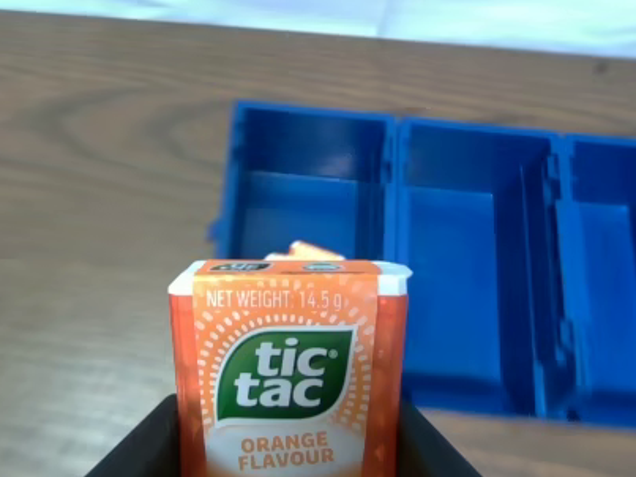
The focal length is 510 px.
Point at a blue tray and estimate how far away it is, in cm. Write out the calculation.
Pixel: (564, 234)
Opposite edges: (481, 413), (509, 128)
Size in pixels = √((509 - 481)² + (413 - 128)²) = 286 px
True size ≈ 17.3 cm
Depth = focal length × true size / size in pixels = 510 × 17.3 / 286 = 30.8 cm
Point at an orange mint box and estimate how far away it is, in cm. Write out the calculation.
Pixel: (286, 324)
Opposite edges: (177, 391), (398, 391)
Size in pixels = 398 - 177 = 221 px
True size ≈ 3.4 cm
Depth = focal length × true size / size in pixels = 510 × 3.4 / 221 = 7.8 cm
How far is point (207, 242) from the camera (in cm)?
36.4
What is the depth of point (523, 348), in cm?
31.4
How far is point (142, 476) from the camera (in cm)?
7.0
